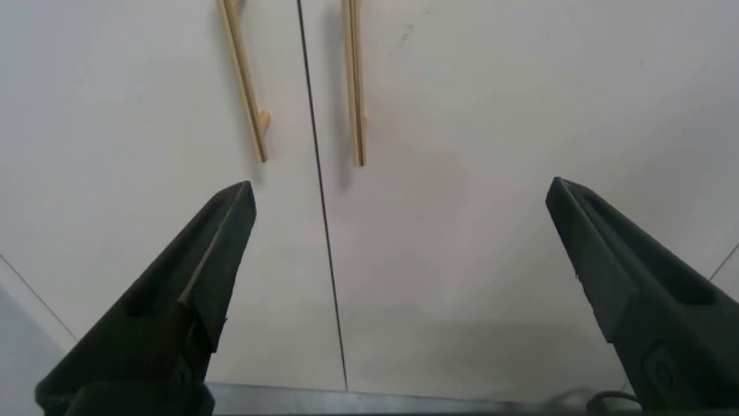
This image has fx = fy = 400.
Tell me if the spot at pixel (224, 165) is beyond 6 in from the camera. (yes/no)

yes

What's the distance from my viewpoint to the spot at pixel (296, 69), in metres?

approx. 0.296 m

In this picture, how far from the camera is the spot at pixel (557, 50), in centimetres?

approx. 27.4 cm

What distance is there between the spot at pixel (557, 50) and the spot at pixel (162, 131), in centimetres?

approx. 31.9 cm

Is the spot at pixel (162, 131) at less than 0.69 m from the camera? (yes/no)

yes

